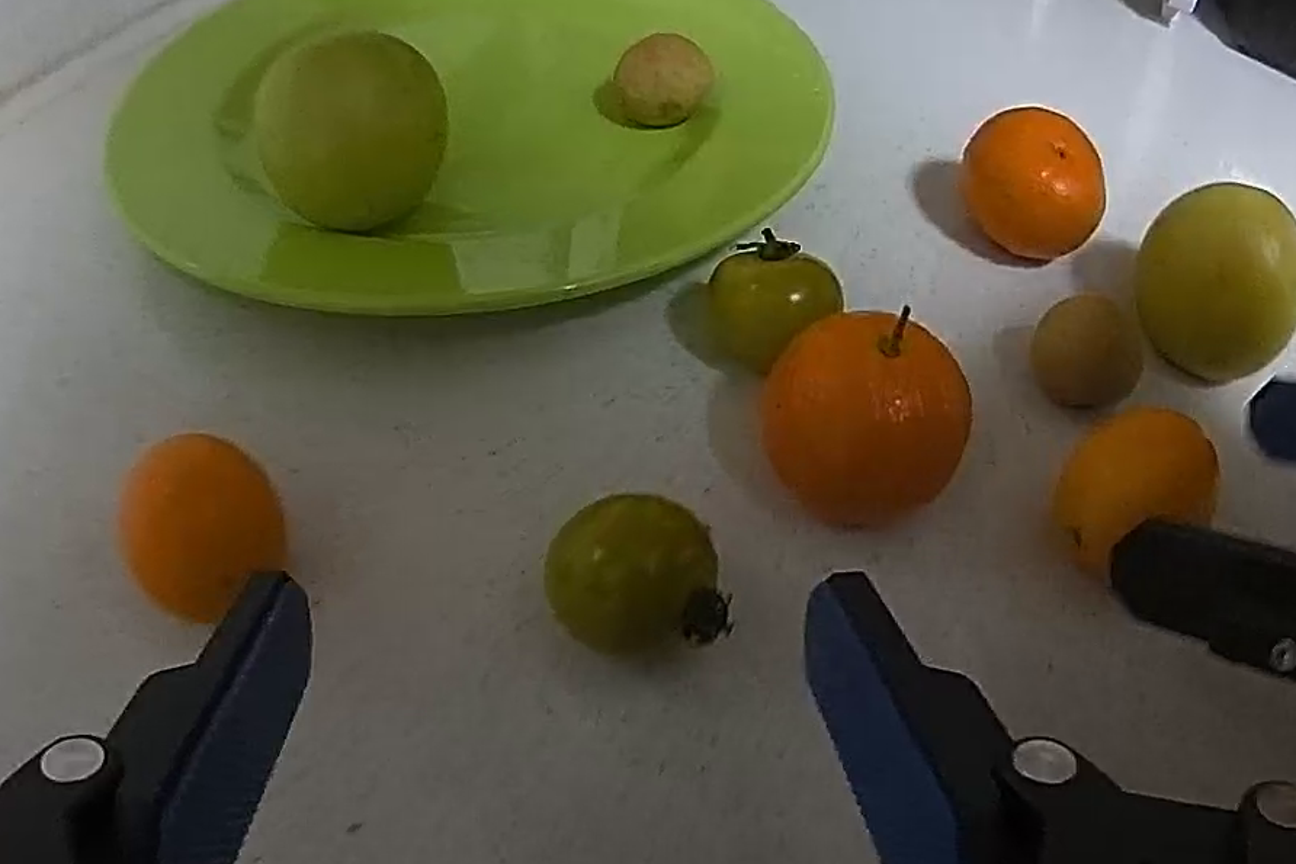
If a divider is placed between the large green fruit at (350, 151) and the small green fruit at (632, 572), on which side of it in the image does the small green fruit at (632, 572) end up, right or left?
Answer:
right
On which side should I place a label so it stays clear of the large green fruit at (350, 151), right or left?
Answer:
right
